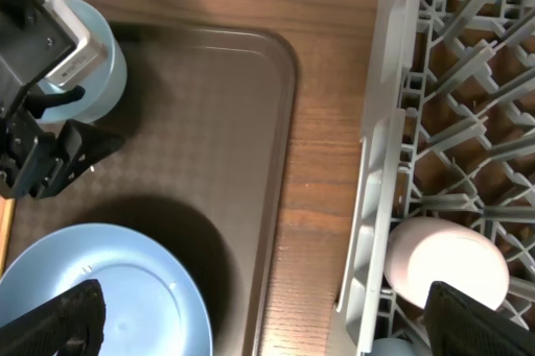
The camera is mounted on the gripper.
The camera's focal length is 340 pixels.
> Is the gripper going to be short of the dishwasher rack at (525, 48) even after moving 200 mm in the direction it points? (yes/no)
Yes.
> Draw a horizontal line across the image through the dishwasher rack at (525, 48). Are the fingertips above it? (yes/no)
No.
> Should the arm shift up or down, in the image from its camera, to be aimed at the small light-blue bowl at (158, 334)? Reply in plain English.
Down, toward the small light-blue bowl at (158, 334).
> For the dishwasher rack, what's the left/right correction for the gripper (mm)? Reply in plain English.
Close to 230 mm right.
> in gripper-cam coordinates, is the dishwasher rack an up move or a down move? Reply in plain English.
Up in the wrist-cam view.
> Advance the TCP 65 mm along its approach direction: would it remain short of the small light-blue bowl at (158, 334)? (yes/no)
Yes.
